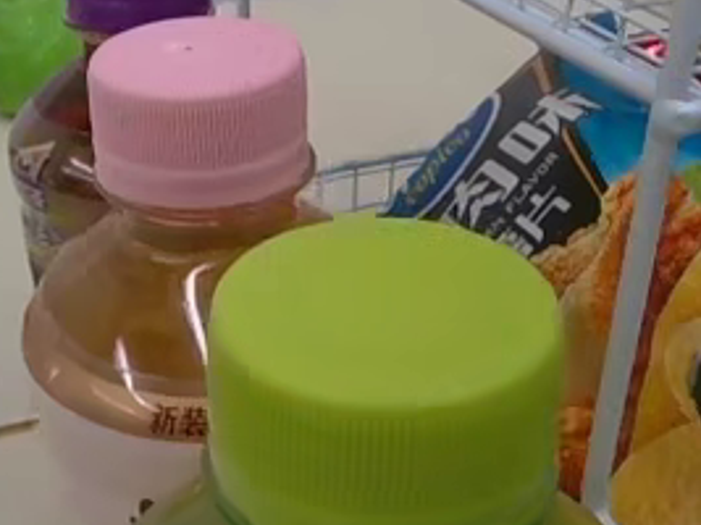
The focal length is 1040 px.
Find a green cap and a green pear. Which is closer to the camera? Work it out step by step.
Green cap: pixel (387, 353), depth ≈ 7.6 cm
Green pear: pixel (19, 43), depth ≈ 49.3 cm
Depths: 7.6 < 49.3
Answer: green cap
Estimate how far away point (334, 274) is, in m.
0.086
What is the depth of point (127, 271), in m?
0.152
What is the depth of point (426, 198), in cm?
26.9
